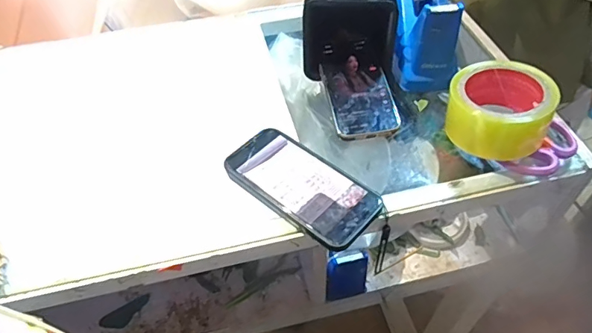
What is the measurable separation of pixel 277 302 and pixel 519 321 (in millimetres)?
600

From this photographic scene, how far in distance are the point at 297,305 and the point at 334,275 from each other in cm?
7.8

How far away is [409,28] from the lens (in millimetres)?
534

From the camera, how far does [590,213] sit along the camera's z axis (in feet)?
2.991

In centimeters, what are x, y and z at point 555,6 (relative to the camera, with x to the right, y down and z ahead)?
(40.4, -24.8, 68.9)

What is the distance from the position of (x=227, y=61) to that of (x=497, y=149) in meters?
0.376

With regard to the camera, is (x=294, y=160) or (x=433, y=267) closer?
(x=294, y=160)

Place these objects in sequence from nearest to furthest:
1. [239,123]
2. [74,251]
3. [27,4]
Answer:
1. [74,251]
2. [239,123]
3. [27,4]

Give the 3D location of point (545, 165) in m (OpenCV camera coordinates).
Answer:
(0.254, -0.001, 0.443)

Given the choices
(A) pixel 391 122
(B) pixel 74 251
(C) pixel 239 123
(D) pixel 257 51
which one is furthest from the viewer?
(D) pixel 257 51

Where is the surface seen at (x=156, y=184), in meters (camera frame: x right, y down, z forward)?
(-0.156, 0.021, 0.501)

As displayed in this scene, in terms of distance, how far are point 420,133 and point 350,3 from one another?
0.191 metres

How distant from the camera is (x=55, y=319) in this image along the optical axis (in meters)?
0.517

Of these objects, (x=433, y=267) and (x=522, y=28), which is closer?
(x=433, y=267)

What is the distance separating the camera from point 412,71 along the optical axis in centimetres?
52.6

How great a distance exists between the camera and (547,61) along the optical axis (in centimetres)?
75.2

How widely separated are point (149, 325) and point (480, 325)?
2.308 feet

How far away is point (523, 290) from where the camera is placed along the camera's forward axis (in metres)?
0.871

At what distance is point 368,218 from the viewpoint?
411mm

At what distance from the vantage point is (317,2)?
49.6 centimetres

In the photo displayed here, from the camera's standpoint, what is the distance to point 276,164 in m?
0.459

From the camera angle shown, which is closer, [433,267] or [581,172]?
[581,172]

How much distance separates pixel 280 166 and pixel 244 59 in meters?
0.226
